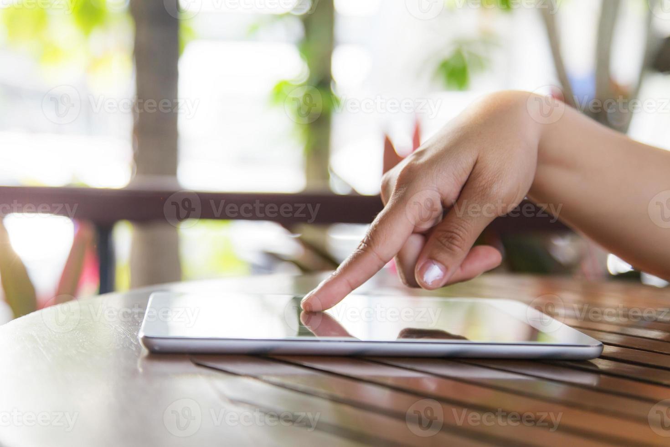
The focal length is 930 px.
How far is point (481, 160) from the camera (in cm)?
56.3
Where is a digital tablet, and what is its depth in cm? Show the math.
Pixel: (357, 325)
Edge pixels: (142, 322), (601, 345)
Apparent span = √((601 − 142)² + (345 − 322)²) = 460 px
Actual span ≈ 23.3 cm
Distance from the camera = focal length × actual span / apparent span = 930 × 23.3 / 460 = 47.1 cm
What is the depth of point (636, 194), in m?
0.608
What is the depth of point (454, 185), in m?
0.561
